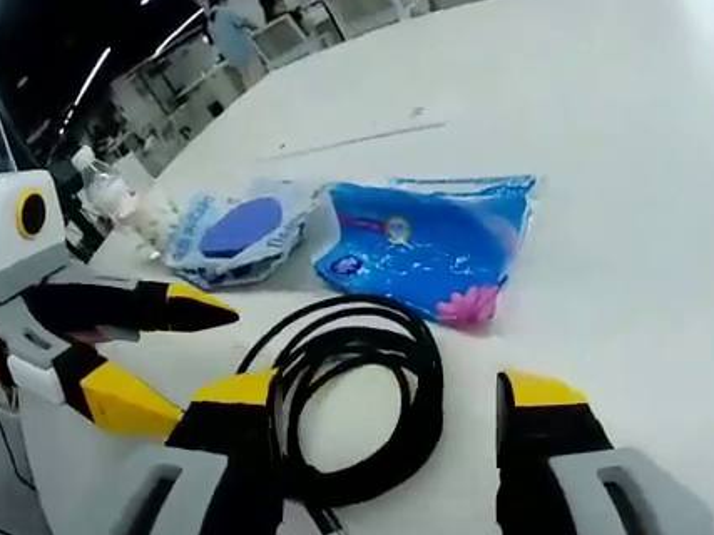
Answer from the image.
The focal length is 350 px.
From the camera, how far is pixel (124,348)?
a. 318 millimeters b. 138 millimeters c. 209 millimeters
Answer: a
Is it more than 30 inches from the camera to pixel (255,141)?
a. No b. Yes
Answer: a
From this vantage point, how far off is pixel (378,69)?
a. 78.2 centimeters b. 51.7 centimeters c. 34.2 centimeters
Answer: b
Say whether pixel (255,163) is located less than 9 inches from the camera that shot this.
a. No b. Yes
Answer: a
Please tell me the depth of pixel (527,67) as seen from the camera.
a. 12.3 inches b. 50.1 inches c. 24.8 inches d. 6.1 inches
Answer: a
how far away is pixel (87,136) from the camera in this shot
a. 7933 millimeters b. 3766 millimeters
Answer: b
